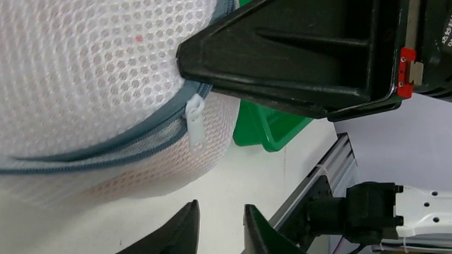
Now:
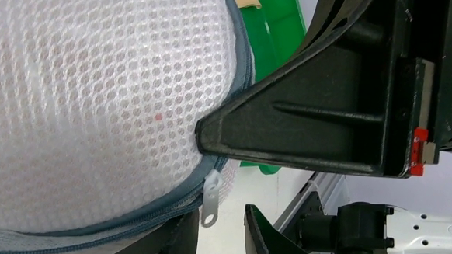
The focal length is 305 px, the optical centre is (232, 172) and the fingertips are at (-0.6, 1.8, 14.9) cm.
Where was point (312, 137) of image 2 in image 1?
[296, 65]
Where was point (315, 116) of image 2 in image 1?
[299, 44]
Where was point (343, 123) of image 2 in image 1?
[329, 53]
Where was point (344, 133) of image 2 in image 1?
[330, 62]
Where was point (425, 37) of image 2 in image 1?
out of view
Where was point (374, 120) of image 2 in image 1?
[359, 44]
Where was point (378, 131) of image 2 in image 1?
[365, 57]
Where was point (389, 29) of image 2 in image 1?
out of view
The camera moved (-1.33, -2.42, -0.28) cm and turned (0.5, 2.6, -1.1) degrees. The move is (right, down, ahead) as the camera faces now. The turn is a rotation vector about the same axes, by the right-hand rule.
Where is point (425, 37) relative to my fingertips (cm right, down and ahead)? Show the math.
In image 1: out of view, so can't triangulate
Estimated depth ≈ 13.3 cm
Right of the camera = (x - centre x) * depth / focal length = (425 - 232) * 13.3 / 305 = 8.4 cm
Down from the camera = (y - centre y) * depth / focal length = (37 - 172) * 13.3 / 305 = -5.9 cm
Offset = (right, down, depth) - fingertips = (8.4, -5.9, 13.3) - (-0.6, 1.8, 14.9) = (9.0, -7.7, -1.6) cm
Between the fingers? no
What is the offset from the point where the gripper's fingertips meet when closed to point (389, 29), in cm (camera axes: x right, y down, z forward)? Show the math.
In image 1: out of view, so can't triangulate
Estimated depth ≈ 13.0 cm
Right of the camera ≈ 6.8 cm
Down from the camera ≈ -6.2 cm
Offset = (right, down, depth) - fingertips = (6.8, -6.2, 13.0) - (-0.6, 1.8, 14.9) = (7.4, -8.0, -1.9) cm
Between the fingers? no
